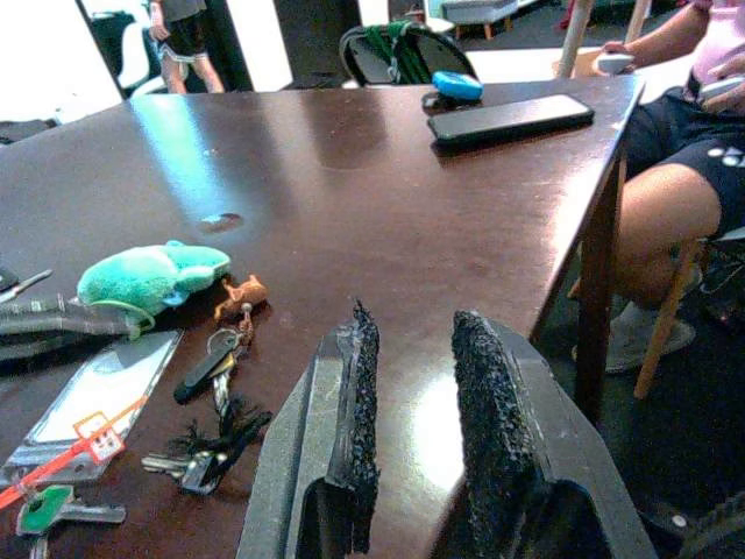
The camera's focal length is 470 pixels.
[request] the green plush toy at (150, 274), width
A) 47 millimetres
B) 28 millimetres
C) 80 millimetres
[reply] A)
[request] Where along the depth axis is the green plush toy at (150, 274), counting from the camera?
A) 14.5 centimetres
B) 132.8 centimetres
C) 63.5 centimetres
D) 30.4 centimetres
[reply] D)
